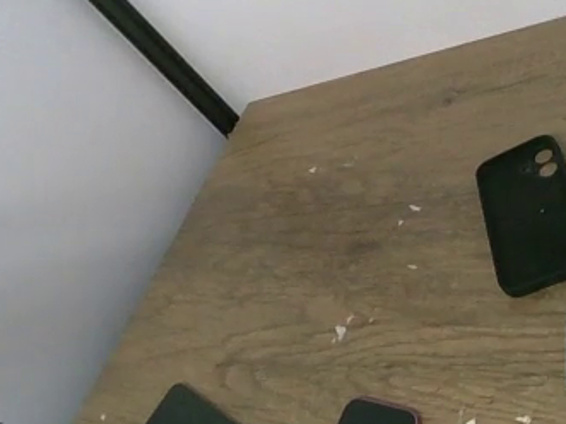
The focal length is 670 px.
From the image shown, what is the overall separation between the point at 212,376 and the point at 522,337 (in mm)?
323

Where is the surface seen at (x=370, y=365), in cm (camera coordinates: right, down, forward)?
(7.3, 12.8, 55.8)

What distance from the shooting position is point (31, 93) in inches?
33.53

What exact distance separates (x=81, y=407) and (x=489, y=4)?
2.143 ft

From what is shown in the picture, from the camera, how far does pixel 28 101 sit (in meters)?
0.847

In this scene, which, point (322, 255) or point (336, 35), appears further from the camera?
point (336, 35)

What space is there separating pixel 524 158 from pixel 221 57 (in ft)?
1.682

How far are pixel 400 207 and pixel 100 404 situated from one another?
16.37 inches

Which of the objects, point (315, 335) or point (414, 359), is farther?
point (315, 335)

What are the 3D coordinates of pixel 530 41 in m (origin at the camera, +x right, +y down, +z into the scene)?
(0.259, -0.178, 0.684)

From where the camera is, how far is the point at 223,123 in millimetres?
1054

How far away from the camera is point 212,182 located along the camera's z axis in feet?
3.064

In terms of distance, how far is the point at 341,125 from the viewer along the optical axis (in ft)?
2.684

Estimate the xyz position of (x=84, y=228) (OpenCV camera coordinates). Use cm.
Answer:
(-26.1, 2.1, 88.9)

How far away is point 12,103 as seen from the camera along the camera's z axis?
833 millimetres

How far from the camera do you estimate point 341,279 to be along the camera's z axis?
0.646m

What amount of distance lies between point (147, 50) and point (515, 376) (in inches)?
27.62

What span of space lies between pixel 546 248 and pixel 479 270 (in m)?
0.058

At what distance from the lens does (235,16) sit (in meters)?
0.875

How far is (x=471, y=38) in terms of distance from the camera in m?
0.751

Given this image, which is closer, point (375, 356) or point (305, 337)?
point (375, 356)

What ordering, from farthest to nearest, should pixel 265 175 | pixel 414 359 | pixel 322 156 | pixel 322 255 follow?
pixel 265 175 → pixel 322 156 → pixel 322 255 → pixel 414 359

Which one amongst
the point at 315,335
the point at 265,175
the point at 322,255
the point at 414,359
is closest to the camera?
the point at 414,359
